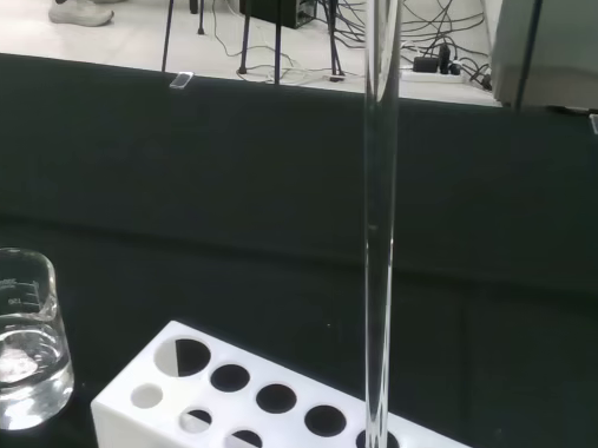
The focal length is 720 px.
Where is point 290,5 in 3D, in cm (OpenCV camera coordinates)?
(-3.5, -92.7, 303.9)

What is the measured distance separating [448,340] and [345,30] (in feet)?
8.919

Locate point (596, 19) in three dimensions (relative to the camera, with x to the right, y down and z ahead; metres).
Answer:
(0.874, -0.604, 2.146)

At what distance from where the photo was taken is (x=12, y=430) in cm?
46.3

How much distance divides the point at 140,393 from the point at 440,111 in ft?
1.902

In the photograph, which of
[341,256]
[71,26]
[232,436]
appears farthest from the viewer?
[71,26]

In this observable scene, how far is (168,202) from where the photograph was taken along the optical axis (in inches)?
26.72

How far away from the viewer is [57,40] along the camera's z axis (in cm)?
289.9

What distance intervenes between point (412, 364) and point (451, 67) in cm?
236.5

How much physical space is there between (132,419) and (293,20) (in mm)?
2890

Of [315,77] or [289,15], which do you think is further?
[289,15]

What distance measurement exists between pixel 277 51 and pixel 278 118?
1617 millimetres

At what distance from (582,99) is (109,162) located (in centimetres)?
194.4

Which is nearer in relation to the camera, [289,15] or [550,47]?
[550,47]

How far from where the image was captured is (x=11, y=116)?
0.804 m

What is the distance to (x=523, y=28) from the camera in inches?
88.16

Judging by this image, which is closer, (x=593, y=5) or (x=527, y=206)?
(x=527, y=206)

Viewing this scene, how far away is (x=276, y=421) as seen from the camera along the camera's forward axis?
1.204 ft

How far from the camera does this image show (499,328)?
1.830ft

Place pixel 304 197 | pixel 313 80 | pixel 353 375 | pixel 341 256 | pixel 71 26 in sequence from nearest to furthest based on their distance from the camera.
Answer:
pixel 353 375 → pixel 341 256 → pixel 304 197 → pixel 313 80 → pixel 71 26

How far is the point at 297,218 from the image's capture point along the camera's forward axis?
666 millimetres

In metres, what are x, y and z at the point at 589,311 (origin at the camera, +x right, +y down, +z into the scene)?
(0.229, 0.069, 0.578)

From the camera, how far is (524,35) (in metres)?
2.238
